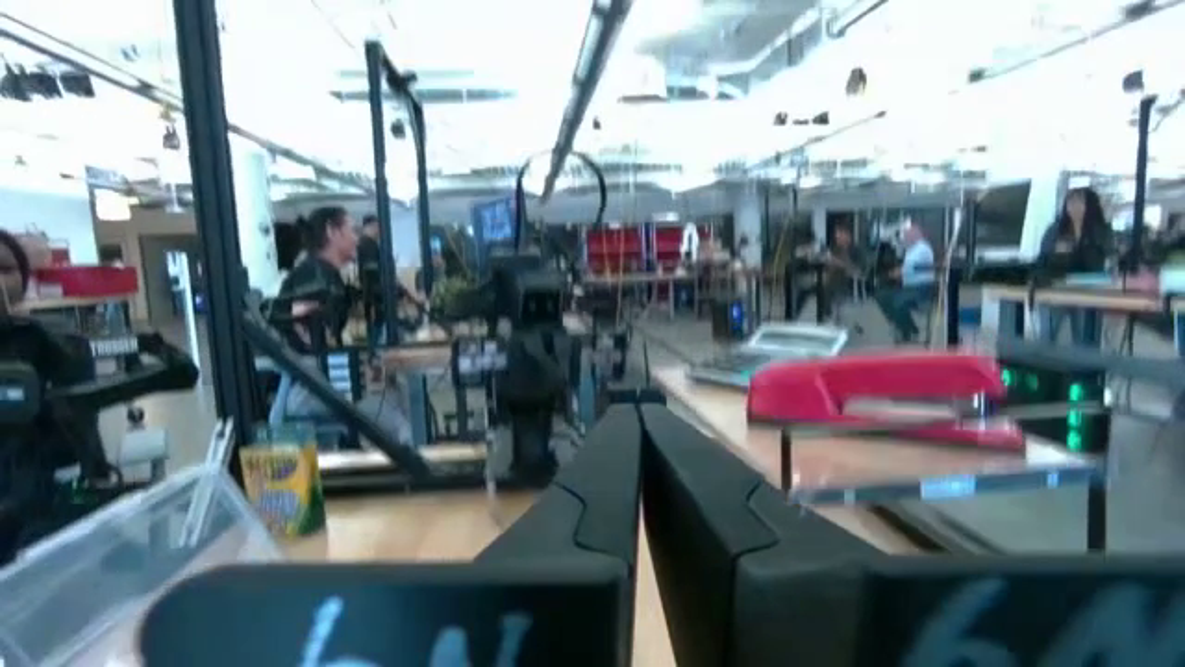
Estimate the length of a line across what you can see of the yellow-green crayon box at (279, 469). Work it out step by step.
Physical size: about 12.2 cm
Endpoints: (274, 426), (289, 536)
Size in pixels = sqrt((289 - 274)^2 + (536 - 426)^2) = 111 px
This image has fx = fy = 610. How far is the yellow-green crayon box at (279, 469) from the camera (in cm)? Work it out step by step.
Distance from the camera = focal length * physical size / size in pixels = 610 * 12.2 / 111 = 67.0 cm
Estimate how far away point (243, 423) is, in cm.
74.0
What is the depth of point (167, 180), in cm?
441.8
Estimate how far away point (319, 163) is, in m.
4.537
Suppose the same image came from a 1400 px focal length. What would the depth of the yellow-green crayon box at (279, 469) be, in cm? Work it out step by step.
Distance from the camera = focal length * physical size / size in pixels = 1400 * 12.2 / 111 = 153.9 cm
